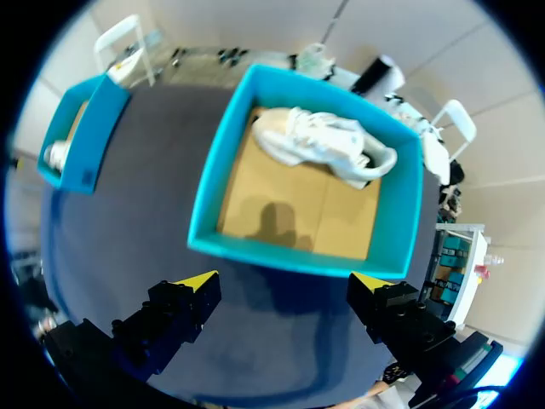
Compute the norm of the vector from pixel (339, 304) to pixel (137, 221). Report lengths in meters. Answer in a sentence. The segment joining pixel (339, 304) and pixel (137, 221) has a length of 0.527 m.
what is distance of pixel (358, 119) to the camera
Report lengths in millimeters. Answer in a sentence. Pixel (358, 119) appears at a camera distance of 318 mm.
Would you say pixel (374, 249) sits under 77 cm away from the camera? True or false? true
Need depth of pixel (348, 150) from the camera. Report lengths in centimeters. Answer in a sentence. In this image, the depth of pixel (348, 150) is roughly 28.1 cm.
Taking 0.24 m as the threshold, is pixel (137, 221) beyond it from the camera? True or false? true
